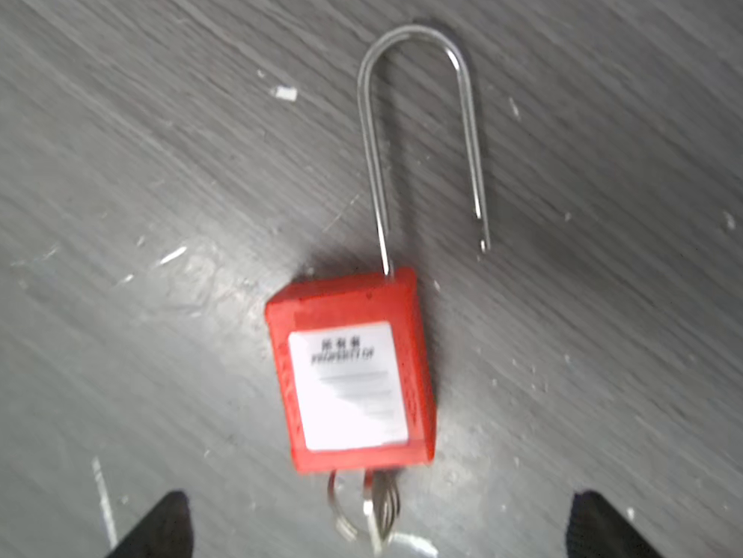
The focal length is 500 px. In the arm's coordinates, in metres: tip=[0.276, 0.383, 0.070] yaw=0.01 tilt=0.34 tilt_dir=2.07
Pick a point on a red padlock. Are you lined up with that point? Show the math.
Red padlock: at (352, 374)
Where the gripper would land: (402, 412)
Error right in the image ≈ -0.014 m
Error up in the image ≈ 0.009 m
Image right, in the arm's axes = (cos(yaw), sin(yaw)) = (cos(0.01), sin(0.01)) = (1.000, 0.010)
Image up, in the arm's axes = (-sin(yaw), cos(yaw)) = (-0.010, 1.000)
Move = error right × image right + error up × image up = -0.014 × (1.000, 0.010) + 0.009 × (-0.010, 1.000) = (-0.014, 0.009) m
Target = tip + move = (0.276, 0.383) + (-0.014, 0.009) = (0.262, 0.392) m
Distance to move = √((-0.014)² + 0.009²) = 0.017 m
Lined up (within 0.02 m)? 0.017 < 0.02, so yes
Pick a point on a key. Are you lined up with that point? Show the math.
Key: at (376, 509)
Where the gripper would land: (402, 412)
Error right in the image ≈ -0.008 m
Error up in the image ≈ -0.035 m
Image right, in the arm's axes = (cos(yaw), sin(yaw)) = (cos(0.01), sin(0.01)) = (1.000, 0.010)
Image up, in the arm's axes = (-sin(yaw), cos(yaw)) = (-0.010, 1.000)
Move = error right × image right + error up × image up = -0.008 × (1.000, 0.010) + (-0.035) × (-0.010, 1.000) = (-0.008, -0.035) m
Target = tip + move = (0.276, 0.383) + (-0.008, -0.035) = (0.268, 0.348) m
Distance to move = √((-0.008)² + (-0.035)²) = 0.036 m
Lined up (within 0.02 m)? 0.036 ≥ 0.02, so no
